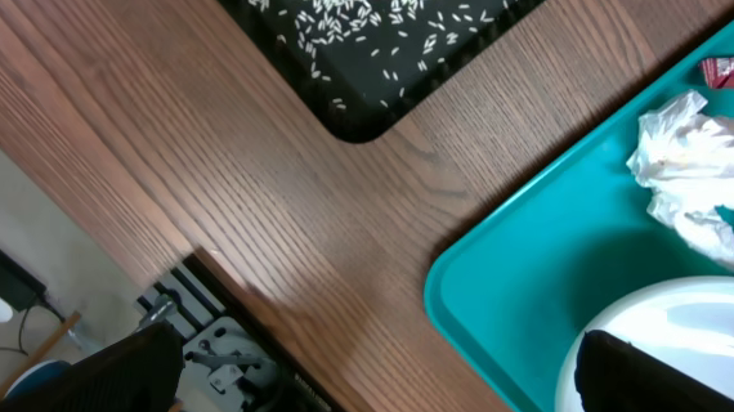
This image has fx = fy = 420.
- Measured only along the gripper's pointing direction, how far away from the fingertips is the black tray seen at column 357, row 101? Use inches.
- 9.1 in
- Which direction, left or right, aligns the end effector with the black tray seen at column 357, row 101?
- Left
